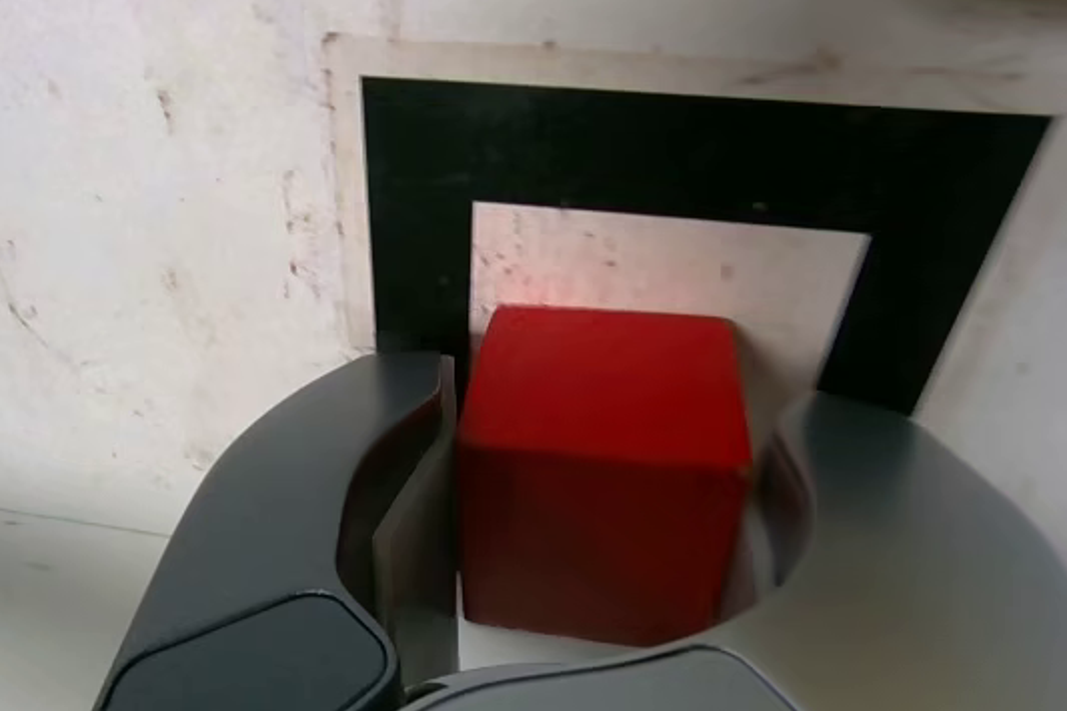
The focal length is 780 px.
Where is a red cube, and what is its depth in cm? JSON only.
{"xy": [603, 433], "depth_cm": 11.0}
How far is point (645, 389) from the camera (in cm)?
11.7
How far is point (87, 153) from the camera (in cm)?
13.4
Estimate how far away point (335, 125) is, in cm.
12.3
